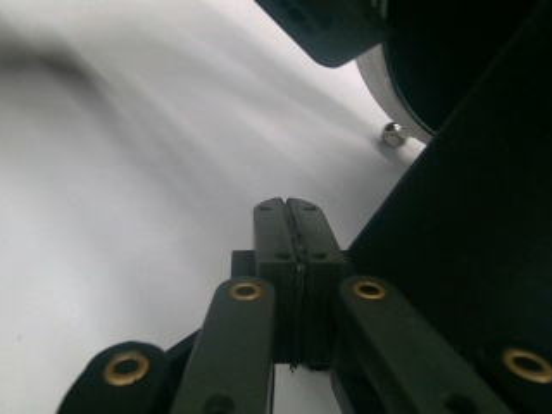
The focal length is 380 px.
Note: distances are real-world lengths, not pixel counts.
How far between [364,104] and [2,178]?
0.547 feet

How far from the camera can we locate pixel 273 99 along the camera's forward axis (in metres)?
0.19

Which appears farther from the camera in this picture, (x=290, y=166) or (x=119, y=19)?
(x=119, y=19)

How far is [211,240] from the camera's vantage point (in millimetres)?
134

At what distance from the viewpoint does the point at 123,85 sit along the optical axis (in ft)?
0.58

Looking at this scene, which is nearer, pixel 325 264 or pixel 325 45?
pixel 325 264

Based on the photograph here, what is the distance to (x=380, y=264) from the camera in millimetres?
84

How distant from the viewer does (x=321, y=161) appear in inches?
6.56

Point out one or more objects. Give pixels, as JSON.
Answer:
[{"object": "black leg", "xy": [509, 225]}]

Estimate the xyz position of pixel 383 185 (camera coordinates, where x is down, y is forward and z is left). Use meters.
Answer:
(-0.009, 0.164, -0.046)

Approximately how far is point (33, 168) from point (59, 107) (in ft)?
0.12

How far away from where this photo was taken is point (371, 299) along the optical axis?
0.06 metres

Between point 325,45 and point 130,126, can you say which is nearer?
point 325,45

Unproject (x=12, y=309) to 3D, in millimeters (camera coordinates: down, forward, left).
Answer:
(31, 108, 79)

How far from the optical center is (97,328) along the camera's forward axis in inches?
4.30

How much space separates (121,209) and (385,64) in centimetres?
10.7

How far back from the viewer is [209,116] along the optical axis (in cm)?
17.3

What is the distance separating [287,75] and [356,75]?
1.59 inches
